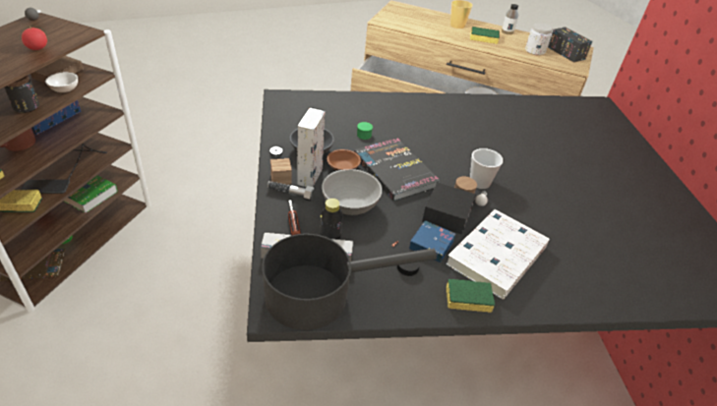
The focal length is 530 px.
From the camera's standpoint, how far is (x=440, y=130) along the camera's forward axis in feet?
5.212

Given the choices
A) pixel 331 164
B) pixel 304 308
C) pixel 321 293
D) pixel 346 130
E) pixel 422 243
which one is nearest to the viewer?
pixel 304 308

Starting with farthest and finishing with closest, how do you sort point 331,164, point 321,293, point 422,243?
point 331,164 → point 422,243 → point 321,293

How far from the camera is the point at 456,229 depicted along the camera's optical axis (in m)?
1.254

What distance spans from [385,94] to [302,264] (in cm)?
78.1

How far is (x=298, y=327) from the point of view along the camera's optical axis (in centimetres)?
101.8

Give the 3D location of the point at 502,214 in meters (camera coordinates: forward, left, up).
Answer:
(1.279, -0.343, -0.028)

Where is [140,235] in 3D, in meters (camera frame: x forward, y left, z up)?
(2.063, 0.849, -0.126)

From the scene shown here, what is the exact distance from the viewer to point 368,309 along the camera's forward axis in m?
1.073

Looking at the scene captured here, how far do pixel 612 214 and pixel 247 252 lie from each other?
1.280 metres

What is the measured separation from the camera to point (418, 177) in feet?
4.512

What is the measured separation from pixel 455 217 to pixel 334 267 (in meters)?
0.316

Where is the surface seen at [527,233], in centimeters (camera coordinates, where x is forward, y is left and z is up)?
(123.7, -39.0, -7.0)

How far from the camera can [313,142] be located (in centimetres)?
124.6

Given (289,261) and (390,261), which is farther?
(289,261)

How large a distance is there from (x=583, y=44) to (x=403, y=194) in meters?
1.128

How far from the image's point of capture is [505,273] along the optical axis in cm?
113.7

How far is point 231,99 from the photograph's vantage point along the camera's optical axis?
2857 mm

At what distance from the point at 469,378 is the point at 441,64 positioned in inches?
46.97

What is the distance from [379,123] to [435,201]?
41.6cm

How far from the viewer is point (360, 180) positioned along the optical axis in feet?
4.360

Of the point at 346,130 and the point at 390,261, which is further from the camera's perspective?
the point at 346,130
